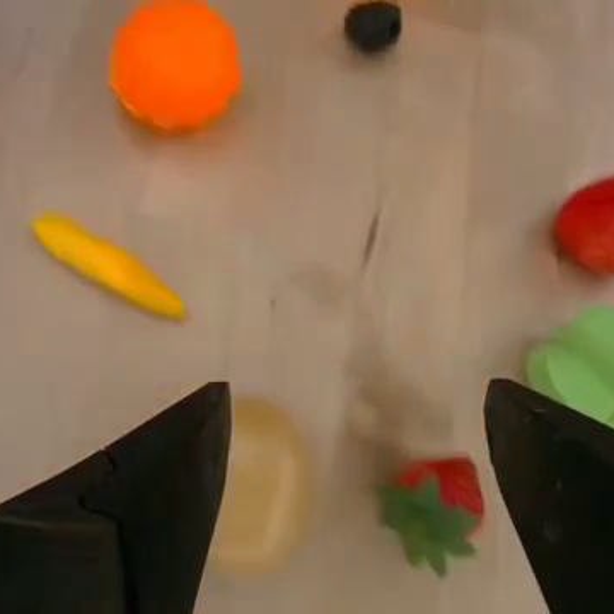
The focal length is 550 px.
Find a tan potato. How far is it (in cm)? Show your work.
Pixel: (268, 480)
Opposite edges: (253, 572), (277, 408)
Size in pixels = √((277 - 253)² + (572 - 408)²) = 166 px
Physical size ≈ 5.2 cm
Depth = focal length × physical size / size in pixels = 550 × 5.2 / 166 = 17.2 cm
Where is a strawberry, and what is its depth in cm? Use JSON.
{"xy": [432, 500], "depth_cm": 18.6}
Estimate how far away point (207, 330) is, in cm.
21.6
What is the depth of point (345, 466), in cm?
21.0
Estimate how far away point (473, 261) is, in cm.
24.3
